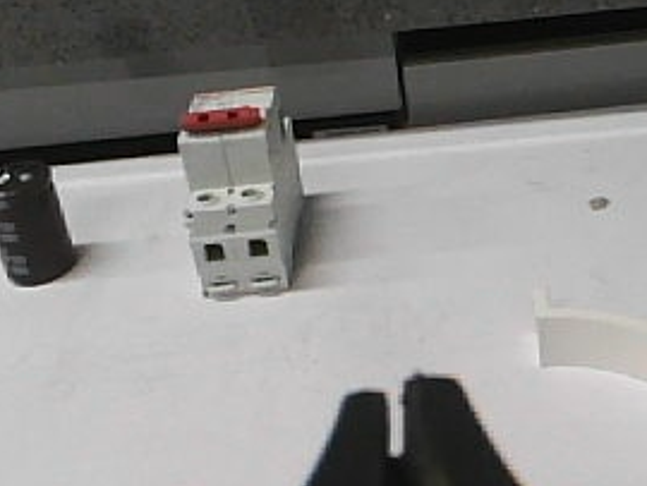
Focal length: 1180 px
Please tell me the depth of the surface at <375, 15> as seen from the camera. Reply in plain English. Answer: The estimated depth of the surface at <375, 15> from the camera is 21.7 inches.
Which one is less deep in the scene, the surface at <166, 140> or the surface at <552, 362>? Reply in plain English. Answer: Of the surface at <166, 140> and the surface at <552, 362>, the camera is closer to the surface at <552, 362>.
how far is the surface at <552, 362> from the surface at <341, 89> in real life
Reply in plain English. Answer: The surface at <552, 362> lies at a distance from the surface at <341, 89> of about 8.4 inches.
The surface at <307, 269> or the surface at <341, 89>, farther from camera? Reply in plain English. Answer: Ranking the surface at <307, 269> and the surface at <341, 89> by depth, the farther comes out as the surface at <341, 89>.
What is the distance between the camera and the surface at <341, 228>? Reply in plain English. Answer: The distance from the camera to the surface at <341, 228> is 20.5 inches.
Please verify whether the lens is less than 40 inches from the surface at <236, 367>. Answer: yes
